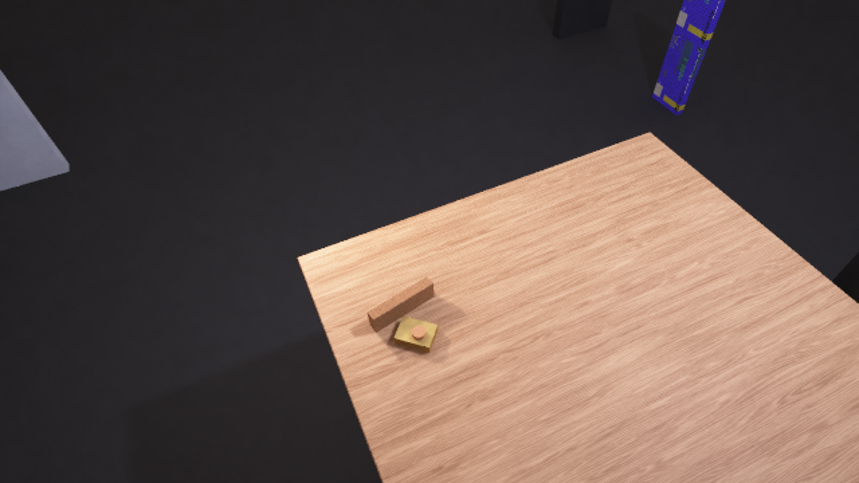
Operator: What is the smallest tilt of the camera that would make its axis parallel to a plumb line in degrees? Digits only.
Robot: 41
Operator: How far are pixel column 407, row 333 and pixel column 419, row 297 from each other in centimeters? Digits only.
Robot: 8.0
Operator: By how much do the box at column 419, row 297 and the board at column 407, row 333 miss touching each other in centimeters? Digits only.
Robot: 1.0
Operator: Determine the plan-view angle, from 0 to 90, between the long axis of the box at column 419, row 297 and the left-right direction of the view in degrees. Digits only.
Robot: 36
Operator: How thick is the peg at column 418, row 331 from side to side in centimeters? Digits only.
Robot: 2.6
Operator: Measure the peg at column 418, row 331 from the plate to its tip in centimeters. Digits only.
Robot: 1.0
